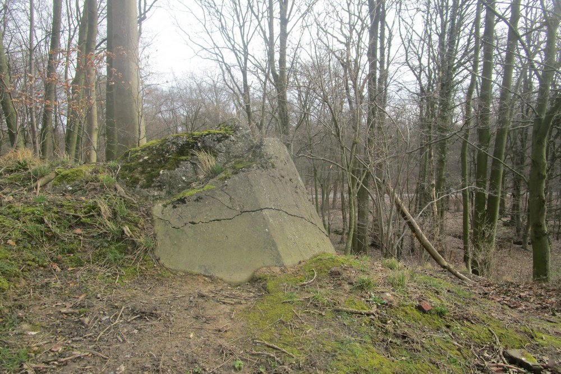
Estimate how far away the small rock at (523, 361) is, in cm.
252.7
